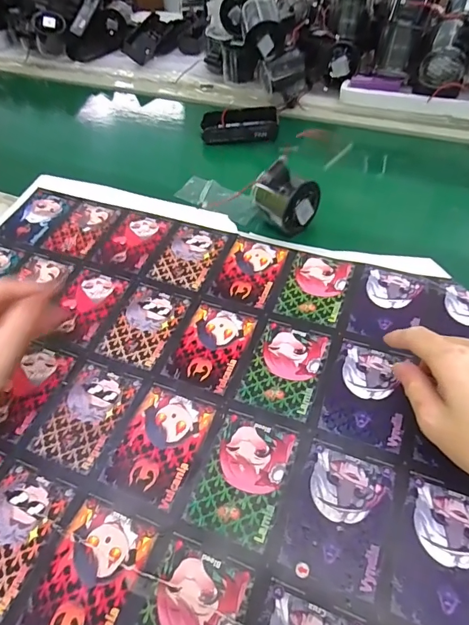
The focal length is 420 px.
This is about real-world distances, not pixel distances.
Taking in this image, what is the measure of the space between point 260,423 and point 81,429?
0.138 meters

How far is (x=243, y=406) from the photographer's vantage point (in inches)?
12.55

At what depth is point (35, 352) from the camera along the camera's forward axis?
0.364 metres

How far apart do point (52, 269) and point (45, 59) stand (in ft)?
1.944

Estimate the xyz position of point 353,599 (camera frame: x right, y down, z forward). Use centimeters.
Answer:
(6.8, 16.5, 23.8)

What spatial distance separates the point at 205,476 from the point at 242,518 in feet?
0.123

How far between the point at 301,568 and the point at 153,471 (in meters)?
0.115

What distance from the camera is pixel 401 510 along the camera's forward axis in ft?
0.867

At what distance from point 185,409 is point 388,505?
0.509ft

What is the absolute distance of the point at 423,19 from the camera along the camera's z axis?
1.810 ft

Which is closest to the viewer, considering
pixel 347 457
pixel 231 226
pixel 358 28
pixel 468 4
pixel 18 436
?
pixel 347 457

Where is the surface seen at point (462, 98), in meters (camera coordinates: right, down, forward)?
(0.308, -0.288, 0.560)

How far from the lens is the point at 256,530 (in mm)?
264

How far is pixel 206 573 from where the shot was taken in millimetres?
250

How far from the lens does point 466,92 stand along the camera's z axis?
55.6cm

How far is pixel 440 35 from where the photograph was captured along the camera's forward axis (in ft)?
1.759

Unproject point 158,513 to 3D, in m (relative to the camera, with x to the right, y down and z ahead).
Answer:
(-0.050, 0.133, 0.276)

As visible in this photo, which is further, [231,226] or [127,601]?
[231,226]

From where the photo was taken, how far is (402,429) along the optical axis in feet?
0.973

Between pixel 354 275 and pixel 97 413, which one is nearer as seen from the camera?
pixel 97 413

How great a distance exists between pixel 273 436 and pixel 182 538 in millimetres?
89

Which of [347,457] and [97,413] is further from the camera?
[97,413]

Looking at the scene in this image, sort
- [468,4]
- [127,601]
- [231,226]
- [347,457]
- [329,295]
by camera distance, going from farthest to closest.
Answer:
1. [468,4]
2. [231,226]
3. [329,295]
4. [347,457]
5. [127,601]
